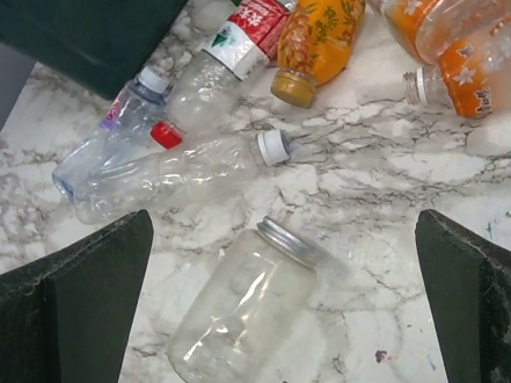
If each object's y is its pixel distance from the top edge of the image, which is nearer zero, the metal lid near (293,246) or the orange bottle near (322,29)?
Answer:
The orange bottle.
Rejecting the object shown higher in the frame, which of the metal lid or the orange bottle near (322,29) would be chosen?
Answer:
The metal lid.
